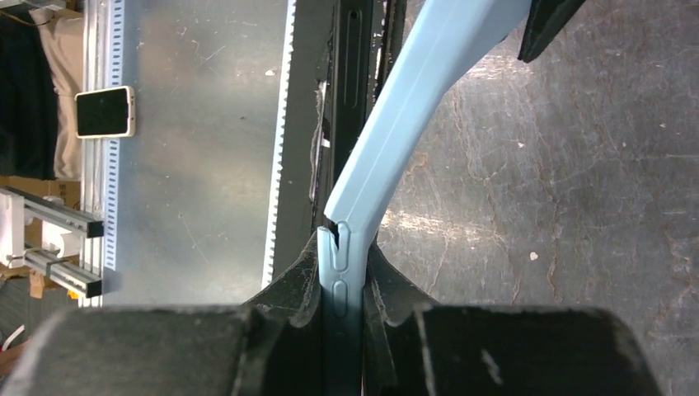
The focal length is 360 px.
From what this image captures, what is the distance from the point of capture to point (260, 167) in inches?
17.83

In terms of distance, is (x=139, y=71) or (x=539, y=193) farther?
(x=139, y=71)

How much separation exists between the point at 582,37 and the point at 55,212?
863 millimetres

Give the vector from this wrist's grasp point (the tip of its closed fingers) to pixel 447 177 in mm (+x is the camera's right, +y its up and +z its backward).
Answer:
(98, 38, -195)

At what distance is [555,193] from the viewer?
301mm

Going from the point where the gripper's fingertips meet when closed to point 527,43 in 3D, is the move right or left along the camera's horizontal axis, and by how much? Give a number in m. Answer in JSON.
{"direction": "right", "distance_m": 0.071}

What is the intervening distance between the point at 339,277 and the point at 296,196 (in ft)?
1.137

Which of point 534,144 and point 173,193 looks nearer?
point 534,144

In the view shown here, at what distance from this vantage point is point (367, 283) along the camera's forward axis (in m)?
0.093

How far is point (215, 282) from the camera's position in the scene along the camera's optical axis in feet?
1.663

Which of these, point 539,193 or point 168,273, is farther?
point 168,273

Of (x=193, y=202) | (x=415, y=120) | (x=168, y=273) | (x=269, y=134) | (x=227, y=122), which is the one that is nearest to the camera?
(x=415, y=120)

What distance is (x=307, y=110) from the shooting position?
41.2 cm

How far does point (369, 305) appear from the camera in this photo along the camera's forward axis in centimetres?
7.9

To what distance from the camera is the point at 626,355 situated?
0.032 metres

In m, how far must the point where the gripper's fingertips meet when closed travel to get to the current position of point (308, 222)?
0.277

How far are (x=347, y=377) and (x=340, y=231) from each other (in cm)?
4.2

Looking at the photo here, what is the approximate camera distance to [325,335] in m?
0.090

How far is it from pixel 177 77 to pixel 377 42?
1.048 feet

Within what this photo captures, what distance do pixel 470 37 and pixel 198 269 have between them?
0.532 m

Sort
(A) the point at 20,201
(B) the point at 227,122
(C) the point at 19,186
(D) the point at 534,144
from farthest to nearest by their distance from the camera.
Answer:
(C) the point at 19,186 → (A) the point at 20,201 → (B) the point at 227,122 → (D) the point at 534,144

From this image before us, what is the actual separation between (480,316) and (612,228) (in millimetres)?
319

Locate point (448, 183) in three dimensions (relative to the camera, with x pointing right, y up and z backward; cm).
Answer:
(9.7, 1.5, -34.4)

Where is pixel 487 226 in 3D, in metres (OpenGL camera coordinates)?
(0.129, -0.026, -0.329)

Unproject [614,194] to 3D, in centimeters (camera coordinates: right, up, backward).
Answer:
(21.3, 0.4, -28.1)

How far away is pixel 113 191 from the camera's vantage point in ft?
2.026

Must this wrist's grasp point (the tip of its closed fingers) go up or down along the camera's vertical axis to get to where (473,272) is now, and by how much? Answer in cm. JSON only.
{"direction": "down", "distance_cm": 5.3}
